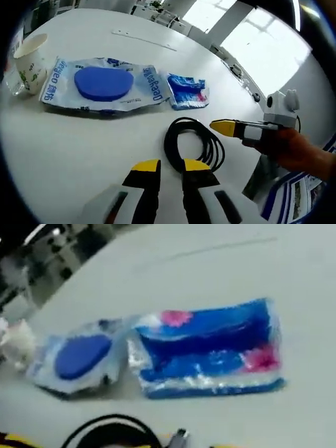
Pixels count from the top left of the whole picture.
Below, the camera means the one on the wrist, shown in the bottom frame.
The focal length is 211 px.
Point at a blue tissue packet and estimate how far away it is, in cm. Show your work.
Position in the image: (210, 358)
Opposite edges: (128, 357), (279, 344)
Span in the image = sqrt((279 - 128)^2 + (357 - 344)^2) = 152 px
True span: about 13.7 cm
Distance = focal length * true span / span in the image = 211 * 13.7 / 152 = 19.0 cm
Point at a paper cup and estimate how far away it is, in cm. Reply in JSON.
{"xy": [21, 340], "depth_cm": 28.6}
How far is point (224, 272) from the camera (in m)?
0.291
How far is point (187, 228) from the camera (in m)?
0.561
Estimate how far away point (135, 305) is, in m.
0.325
